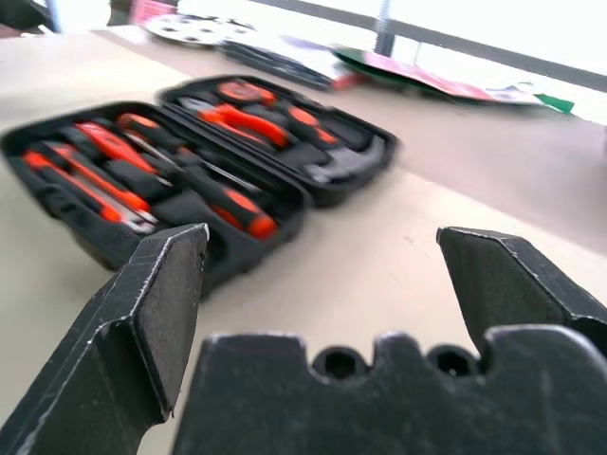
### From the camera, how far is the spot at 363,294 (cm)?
24.6 centimeters.

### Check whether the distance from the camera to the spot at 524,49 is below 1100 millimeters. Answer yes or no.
Yes.

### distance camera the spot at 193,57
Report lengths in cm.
62.8 centimeters.

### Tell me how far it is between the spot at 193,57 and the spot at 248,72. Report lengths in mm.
116 millimeters.

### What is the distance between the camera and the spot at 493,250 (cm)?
7.7 centimeters.

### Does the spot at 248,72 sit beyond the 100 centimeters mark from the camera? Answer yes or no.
No.

